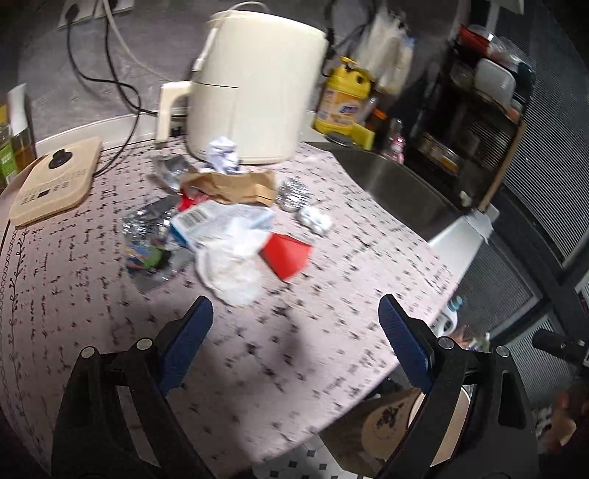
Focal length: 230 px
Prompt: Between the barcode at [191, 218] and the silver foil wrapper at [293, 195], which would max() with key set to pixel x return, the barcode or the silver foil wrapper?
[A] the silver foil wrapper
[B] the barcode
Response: A

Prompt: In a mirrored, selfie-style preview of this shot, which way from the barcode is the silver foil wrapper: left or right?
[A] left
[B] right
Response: A

